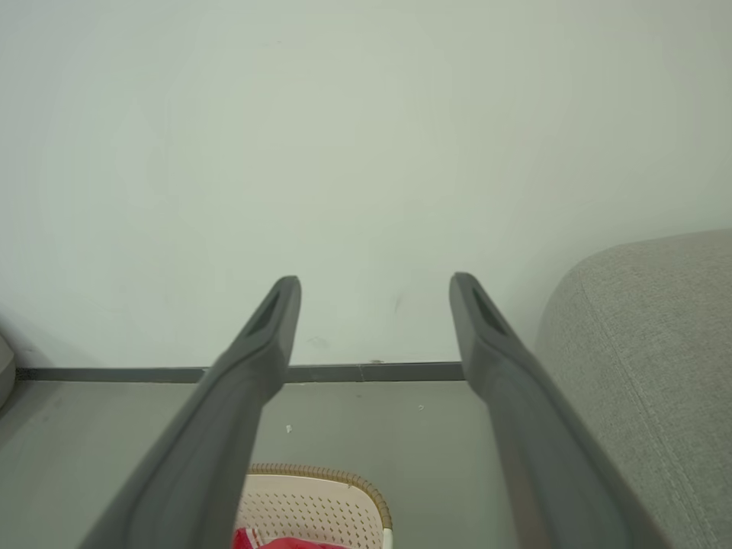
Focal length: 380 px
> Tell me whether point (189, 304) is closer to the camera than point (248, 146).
nope
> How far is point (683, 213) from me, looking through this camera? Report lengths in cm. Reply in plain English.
Close to 46.5 cm.
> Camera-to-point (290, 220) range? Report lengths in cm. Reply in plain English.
Its depth is about 57.9 cm.
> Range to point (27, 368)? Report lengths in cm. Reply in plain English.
Roughly 98.2 cm.
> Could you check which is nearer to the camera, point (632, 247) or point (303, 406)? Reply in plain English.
point (632, 247)
